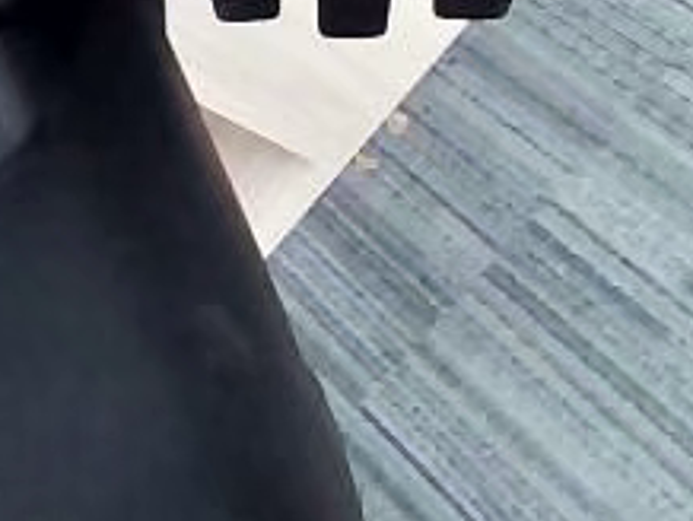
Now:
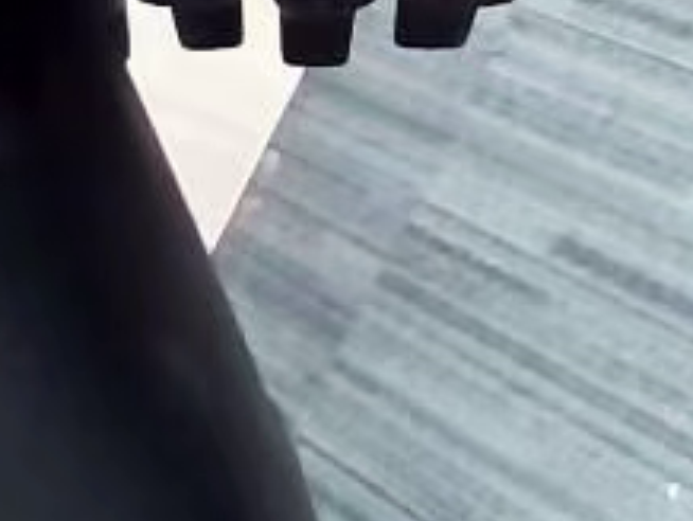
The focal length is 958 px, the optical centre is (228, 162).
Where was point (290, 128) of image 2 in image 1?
[429, 94]
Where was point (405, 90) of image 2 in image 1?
[562, 81]
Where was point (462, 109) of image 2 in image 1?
[621, 115]
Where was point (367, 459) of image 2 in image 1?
[429, 447]
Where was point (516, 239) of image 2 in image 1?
[647, 266]
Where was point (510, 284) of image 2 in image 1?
[628, 309]
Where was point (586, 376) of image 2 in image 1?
[689, 422]
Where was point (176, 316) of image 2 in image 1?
on the gripper
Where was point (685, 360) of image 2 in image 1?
out of view
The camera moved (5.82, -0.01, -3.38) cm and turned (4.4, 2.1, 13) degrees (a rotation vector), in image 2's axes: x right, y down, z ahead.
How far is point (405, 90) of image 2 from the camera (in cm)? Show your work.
In image 1: (562, 81)
Lens distortion: small
With the camera's turn undone = (562, 81) rotated by (-4.4, -2.1, -13) degrees = (503, 87)
Shift in x = 503 − 405 = 98 px
Pixels from centre = 503 − 228 = 275 px
Depth = (focal length × move right − pixels from centre × move ahead) / shift = (958 × 5.82 − 275 × (-3.38)) / 98 = (5575.56 − (-929.5)) / 98 = 6505.06 / 98 = 66.4 cm
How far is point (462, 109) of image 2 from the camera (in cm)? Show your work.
In image 1: (621, 115)
Lens distortion: small
With the camera's turn undone = (621, 115) rotated by (-4.4, -2.1, -13) degrees = (567, 106)
Shift in x = 567 − 462 = 105 px
Pixels from centre = 567 − 228 = 339 px
Depth = (focal length × move right − pixels from centre × move ahead) / shift = (958 × 5.82 − 339 × (-3.38)) / 105 = (5575.56 − (-1145.82)) / 105 = 6721.38 / 105 = 64.0 cm
